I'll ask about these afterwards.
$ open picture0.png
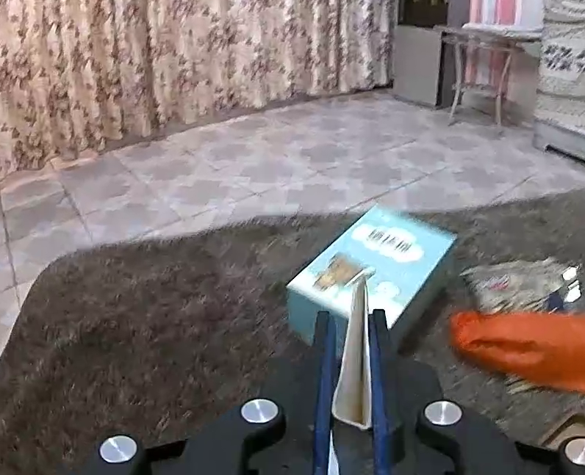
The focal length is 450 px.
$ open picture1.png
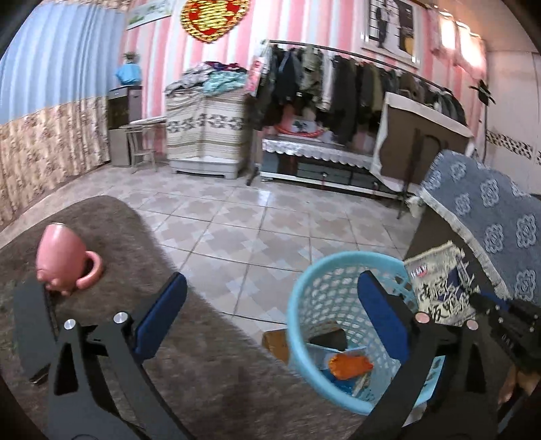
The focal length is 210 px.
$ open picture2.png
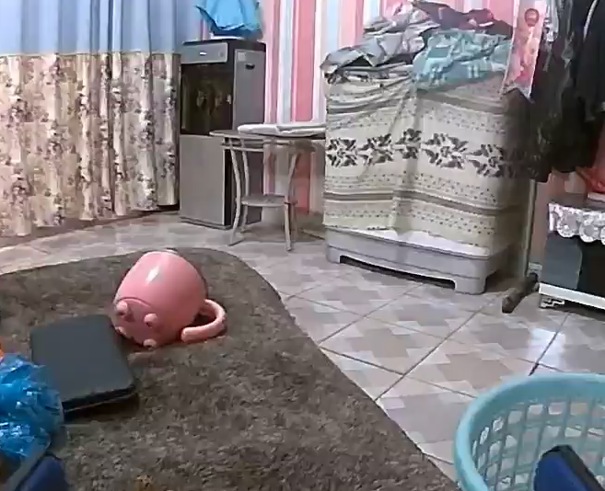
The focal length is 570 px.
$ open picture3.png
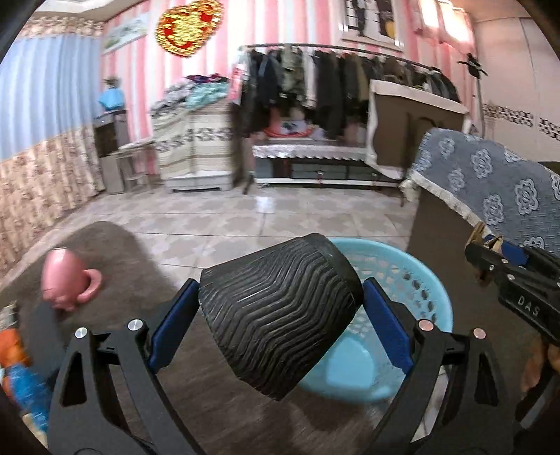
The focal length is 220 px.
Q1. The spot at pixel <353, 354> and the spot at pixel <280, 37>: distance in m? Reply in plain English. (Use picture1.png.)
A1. ~2.44 m

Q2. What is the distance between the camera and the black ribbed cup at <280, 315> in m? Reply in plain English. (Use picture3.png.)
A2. Roughly 0.09 m from the viewpoint.

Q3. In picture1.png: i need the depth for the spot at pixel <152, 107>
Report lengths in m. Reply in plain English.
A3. It's about 2.01 m away.

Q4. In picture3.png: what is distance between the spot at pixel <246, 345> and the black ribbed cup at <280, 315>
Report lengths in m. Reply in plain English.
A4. My estimate is 0.02 m.

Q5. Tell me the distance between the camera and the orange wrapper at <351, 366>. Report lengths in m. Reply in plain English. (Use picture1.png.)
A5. That's 0.29 m.

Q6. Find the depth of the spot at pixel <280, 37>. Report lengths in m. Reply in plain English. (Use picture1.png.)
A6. 1.54 m.

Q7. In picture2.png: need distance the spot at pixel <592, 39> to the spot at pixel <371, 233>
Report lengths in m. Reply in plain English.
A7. ~1.15 m

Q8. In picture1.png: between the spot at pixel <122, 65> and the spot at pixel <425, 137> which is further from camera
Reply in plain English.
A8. The spot at pixel <122, 65>, by depth.

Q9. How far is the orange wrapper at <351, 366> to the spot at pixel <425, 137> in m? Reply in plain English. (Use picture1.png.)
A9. It comes to 1.81 m.

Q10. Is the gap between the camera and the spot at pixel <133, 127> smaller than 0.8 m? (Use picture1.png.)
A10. Nope.

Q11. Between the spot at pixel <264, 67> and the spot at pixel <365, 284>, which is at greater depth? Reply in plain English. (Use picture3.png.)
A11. The spot at pixel <264, 67>, by depth.

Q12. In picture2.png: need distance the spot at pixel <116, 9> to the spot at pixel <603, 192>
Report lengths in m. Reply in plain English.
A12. Looks like 2.52 m.

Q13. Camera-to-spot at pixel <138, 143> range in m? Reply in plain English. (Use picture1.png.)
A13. About 2.01 m from the camera.

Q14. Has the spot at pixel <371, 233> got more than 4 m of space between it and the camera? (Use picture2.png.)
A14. Nope.

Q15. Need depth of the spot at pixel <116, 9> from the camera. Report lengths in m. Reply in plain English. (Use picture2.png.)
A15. About 2.73 m.

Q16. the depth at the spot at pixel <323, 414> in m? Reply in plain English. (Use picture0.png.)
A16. 0.08 m.

